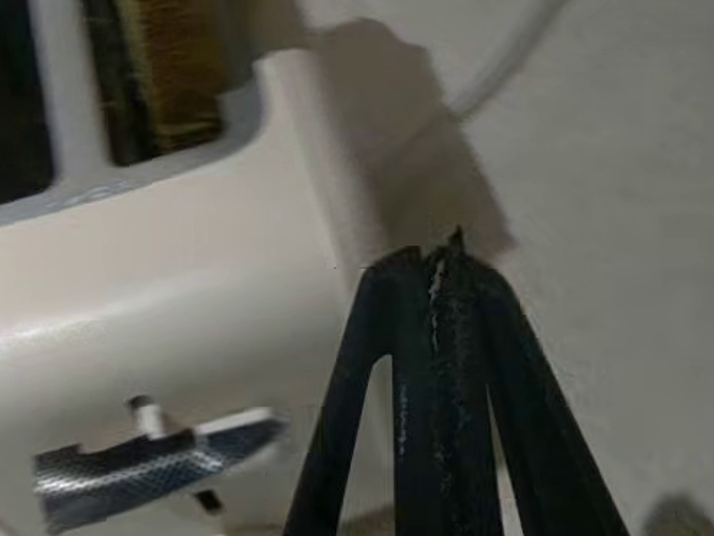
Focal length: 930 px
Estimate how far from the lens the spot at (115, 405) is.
20.7cm

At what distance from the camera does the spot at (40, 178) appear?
22.8cm

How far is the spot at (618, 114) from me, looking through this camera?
43.1cm

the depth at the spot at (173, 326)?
20.3cm

